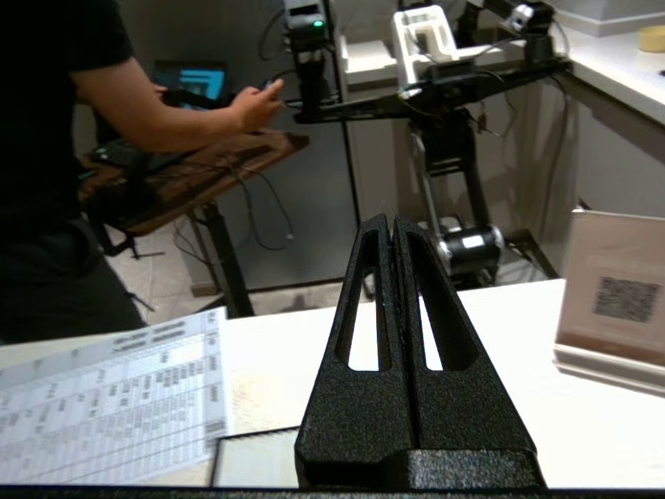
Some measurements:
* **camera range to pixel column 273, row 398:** 44.8 cm.
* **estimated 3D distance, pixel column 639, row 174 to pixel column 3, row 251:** 127.2 cm.
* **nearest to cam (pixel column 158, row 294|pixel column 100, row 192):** Pixel column 100, row 192.
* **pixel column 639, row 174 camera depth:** 103.8 cm.
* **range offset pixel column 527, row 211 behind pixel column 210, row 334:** 125.3 cm.
